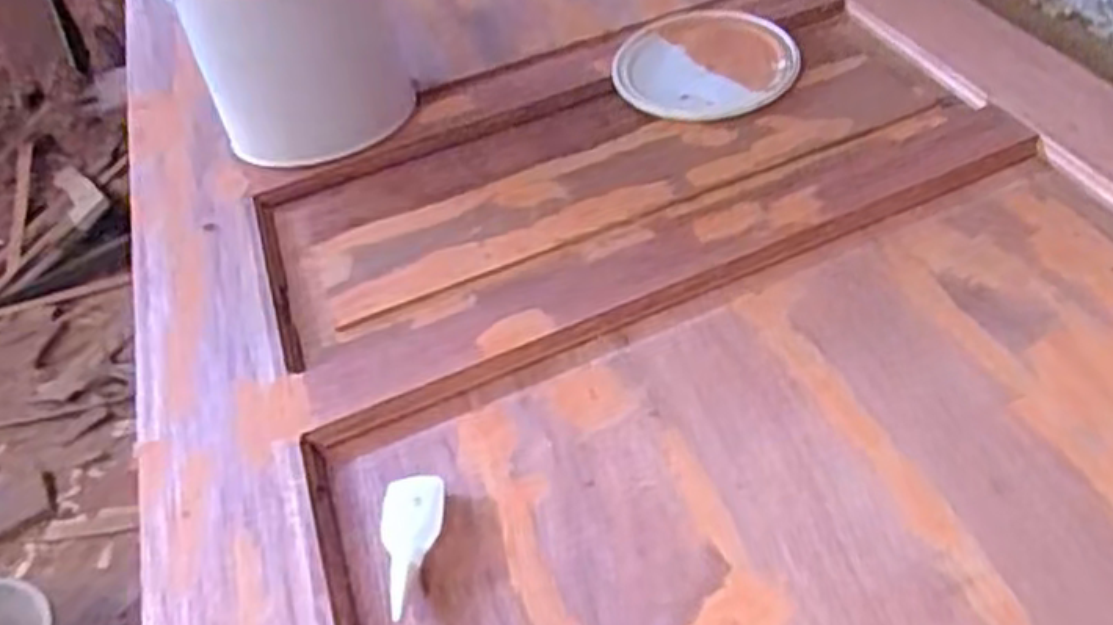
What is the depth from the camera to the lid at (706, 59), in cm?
98.6
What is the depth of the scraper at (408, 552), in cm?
59.6
